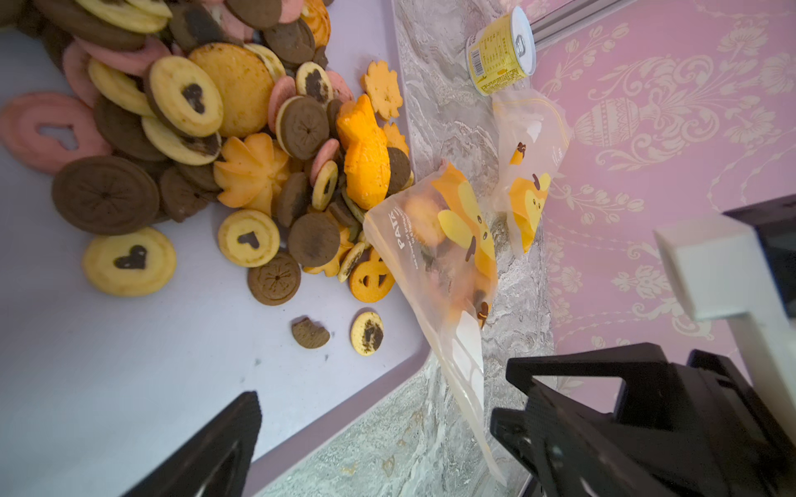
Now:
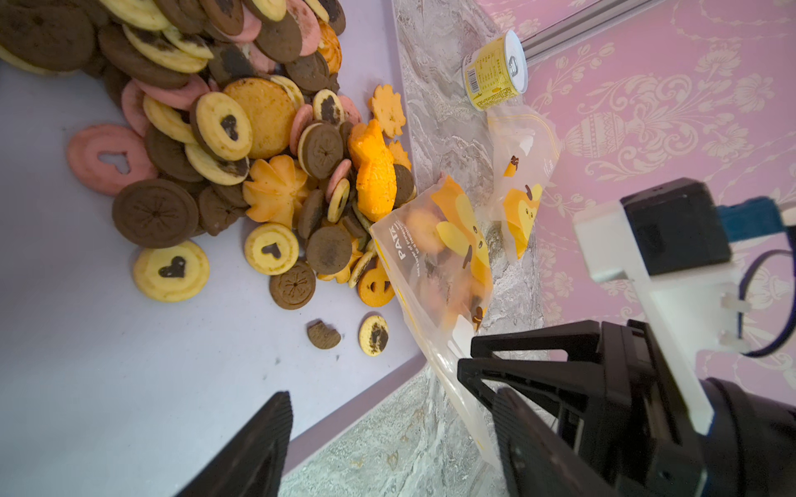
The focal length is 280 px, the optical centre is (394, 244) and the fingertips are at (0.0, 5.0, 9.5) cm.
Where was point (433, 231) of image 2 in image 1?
[433, 221]
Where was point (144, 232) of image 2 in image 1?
[91, 215]
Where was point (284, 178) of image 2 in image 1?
[260, 159]
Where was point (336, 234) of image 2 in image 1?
[321, 222]
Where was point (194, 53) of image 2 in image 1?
[148, 9]
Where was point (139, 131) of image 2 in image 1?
[87, 101]
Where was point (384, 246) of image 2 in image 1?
[381, 234]
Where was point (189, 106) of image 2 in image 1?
[143, 71]
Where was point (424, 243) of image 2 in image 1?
[423, 233]
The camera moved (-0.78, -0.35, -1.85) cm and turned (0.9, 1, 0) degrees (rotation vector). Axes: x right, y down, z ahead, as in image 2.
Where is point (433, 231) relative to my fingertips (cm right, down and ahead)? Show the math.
Same point in image 1: (433, 221)
Lens distortion: small
Corrected for the turn = (433, 221) rotated by (-0.9, -1, 0) degrees = (428, 225)
Parallax in y = 225 - 231 = -6 px, too small to triangulate
Depth ≈ 23.2 cm
Right of the camera = (x - centre x) * depth / focal length = (433 - 394) * 23.2 / 280 = 3.2 cm
Down from the camera = (y - centre y) * depth / focal length = (231 - 244) * 23.2 / 280 = -1.1 cm
Offset = (right, down, depth) - fingertips = (3.2, -1.1, 23.2) - (0.0, 5.0, 9.5) = (3.2, -6.1, 13.7) cm
Is that point where the fingertips would close? no
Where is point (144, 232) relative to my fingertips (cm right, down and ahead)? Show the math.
Same point in image 1: (91, 215)
Lens distortion: small
Corrected for the turn = (91, 215) rotated by (-0.9, -1, 0) degrees = (81, 219)
Parallax in x = 81 - 144 = -63 px
Pixels from centre = 81 - 394 = -313 px
Depth = (focal length * move right - pixels from centre * move ahead) / parallax = (280 * (-0.78) - (-313) * (-1.85)) / (-63) = (-218.4 - 579.05) / (-63) = -797.45 / (-63) = 12.7 cm
Right of the camera = (x - centre x) * depth / focal length = (144 - 394) * 12.7 / 280 = -11.3 cm
Down from the camera = (y - centre y) * depth / focal length = (232 - 244) * 12.7 / 280 = -0.5 cm
Offset = (right, down, depth) - fingertips = (-11.3, -0.5, 12.7) - (0.0, 5.0, 9.5) = (-11.3, -5.5, 3.2) cm
Is that point where the fingertips would close? no
